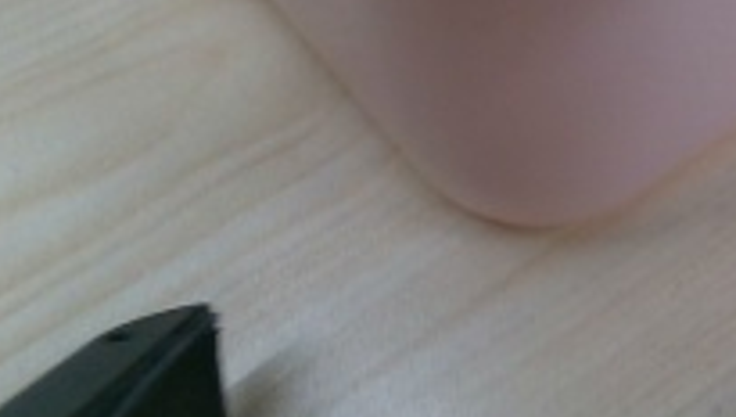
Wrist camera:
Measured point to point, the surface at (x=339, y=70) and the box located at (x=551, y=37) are 0.049 metres apart.
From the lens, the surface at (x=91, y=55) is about 0.135 metres away.
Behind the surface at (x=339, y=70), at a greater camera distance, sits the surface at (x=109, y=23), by 0.020 metres.
